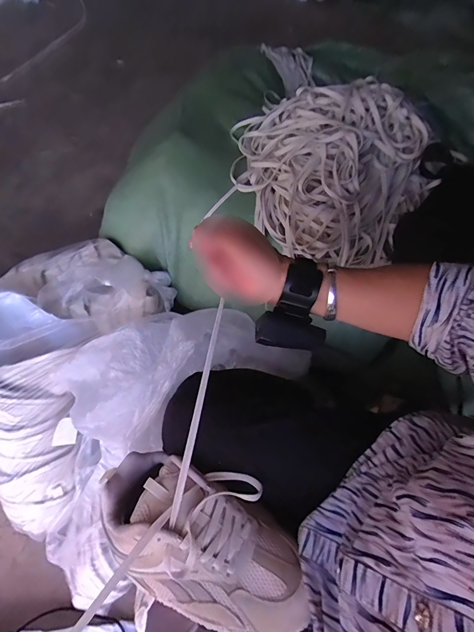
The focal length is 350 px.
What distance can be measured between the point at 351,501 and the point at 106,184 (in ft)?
3.509

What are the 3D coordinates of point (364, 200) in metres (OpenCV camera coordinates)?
(0.215, -0.195, 0.586)

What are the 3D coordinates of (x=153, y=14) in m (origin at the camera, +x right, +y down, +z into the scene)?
(-0.323, -1.160, 1.341)

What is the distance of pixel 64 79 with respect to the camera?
58.60 inches

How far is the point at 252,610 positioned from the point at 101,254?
0.647m

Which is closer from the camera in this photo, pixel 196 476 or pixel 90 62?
pixel 196 476

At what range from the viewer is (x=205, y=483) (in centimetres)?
36.6

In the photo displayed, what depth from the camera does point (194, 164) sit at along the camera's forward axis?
658mm

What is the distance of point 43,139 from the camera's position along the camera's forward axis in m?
1.203

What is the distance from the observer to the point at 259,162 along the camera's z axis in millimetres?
596

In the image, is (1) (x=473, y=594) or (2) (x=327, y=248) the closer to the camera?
(1) (x=473, y=594)

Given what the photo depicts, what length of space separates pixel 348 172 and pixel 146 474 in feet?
1.720

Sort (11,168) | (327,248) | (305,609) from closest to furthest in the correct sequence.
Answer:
(305,609) < (327,248) < (11,168)

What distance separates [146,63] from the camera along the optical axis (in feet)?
4.795

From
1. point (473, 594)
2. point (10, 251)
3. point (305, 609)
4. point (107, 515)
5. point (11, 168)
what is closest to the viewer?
point (473, 594)

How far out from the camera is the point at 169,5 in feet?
4.519

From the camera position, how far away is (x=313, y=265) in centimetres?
36.1

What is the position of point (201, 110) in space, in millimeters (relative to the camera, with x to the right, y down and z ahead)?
(-73, -426, 722)

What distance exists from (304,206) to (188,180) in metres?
0.235

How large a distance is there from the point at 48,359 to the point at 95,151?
80.4 cm

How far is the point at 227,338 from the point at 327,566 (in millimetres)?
280

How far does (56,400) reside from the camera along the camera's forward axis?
0.637 metres

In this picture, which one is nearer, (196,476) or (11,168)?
(196,476)
